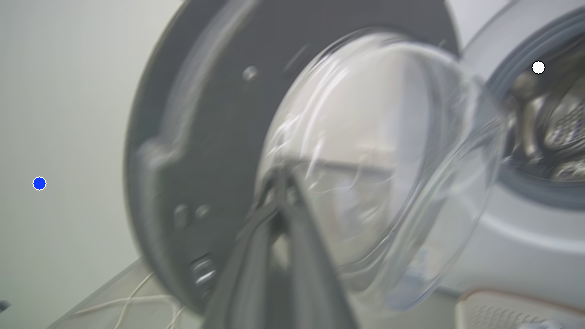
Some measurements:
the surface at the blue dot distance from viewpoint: 57.3 centimeters
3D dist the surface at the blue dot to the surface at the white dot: 112.5 centimeters
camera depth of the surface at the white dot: 33.5 centimeters
